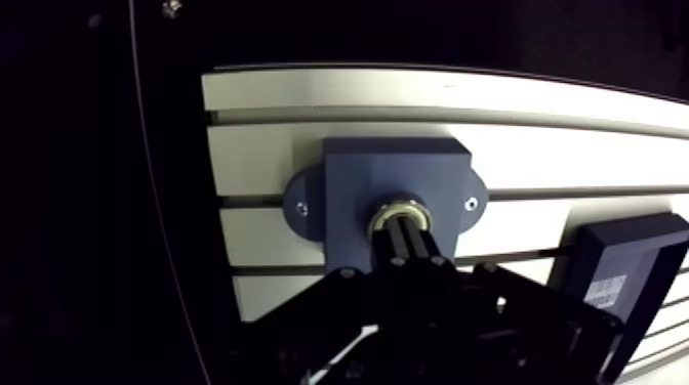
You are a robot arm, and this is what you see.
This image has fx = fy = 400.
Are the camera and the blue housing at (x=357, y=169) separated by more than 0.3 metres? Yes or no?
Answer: No
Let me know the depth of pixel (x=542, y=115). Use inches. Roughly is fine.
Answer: Roughly 8 inches from the viewpoint.
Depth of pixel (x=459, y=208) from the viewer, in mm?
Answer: It's about 202 millimetres away.
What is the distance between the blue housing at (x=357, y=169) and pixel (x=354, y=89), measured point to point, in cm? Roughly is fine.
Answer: 4 centimetres or so.
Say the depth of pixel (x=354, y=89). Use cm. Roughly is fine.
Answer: Roughly 20 centimetres from the viewpoint.
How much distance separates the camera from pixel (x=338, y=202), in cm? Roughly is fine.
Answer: It's roughly 20 centimetres from the lens.
